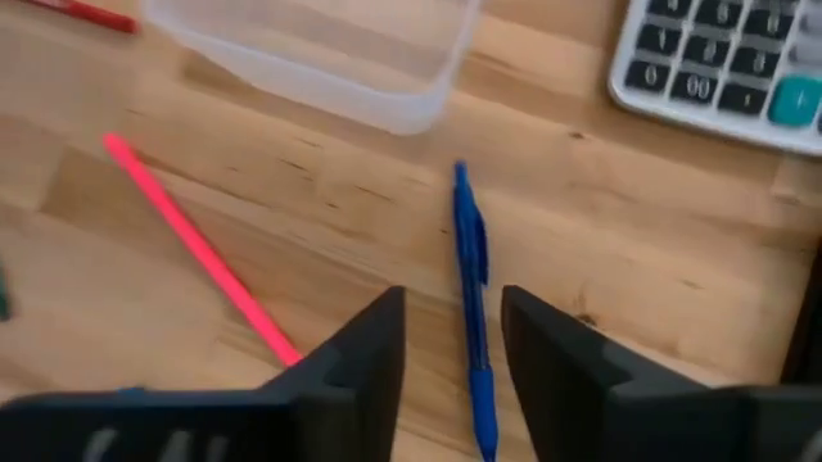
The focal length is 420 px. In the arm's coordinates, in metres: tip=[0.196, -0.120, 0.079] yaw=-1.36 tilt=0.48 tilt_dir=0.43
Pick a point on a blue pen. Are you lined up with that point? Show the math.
Blue pen: at (474, 304)
Spot straight below the gripper: (462, 290)
Offset right in the image: about 0.006 m
Offset up in the image: about -0.007 m
Image right, in the arm's axes = (cos(yaw), sin(yaw)) = (cos(-1.36), sin(-1.36)) = (0.209, -0.978)
Image up, in the arm's axes = (-sin(yaw), cos(yaw)) = (0.978, 0.209)
Move = offset right * image right + offset up * image up = 0.006 * (0.209, -0.978) + (-0.007) * (0.978, 0.209) = (-0.006, -0.007) m
Goal = tip + move = (0.196, -0.120) + (-0.006, -0.007) = (0.190, -0.127) m
Distance to move = sqrt((-0.006)^2 + (-0.007)^2) = 0.009 m
Lined up (within 0.02 m)? 0.009 < 0.02, so yes
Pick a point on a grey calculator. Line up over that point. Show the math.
Grey calculator: at (719, 58)
Spot straight below the gripper: (462, 290)
Offset right in the image: about 0.121 m
Offset up in the image: about 0.109 m
Image right, in the arm's axes = (cos(yaw), sin(yaw)) = (cos(-1.36), sin(-1.36)) = (0.209, -0.978)
Image up, in the arm's axes = (-sin(yaw), cos(yaw)) = (0.978, 0.209)
Move = offset right * image right + offset up * image up = 0.121 * (0.209, -0.978) + 0.109 * (0.978, 0.209) = (0.132, -0.096) m
Goal = tip + move = (0.196, -0.120) + (0.132, -0.096) = (0.328, -0.216) m
Distance to move = sqrt(0.132^2 + (-0.096)^2) = 0.163 m
Already lined up (within 0.02 m)? 0.163 >= 0.02, so no
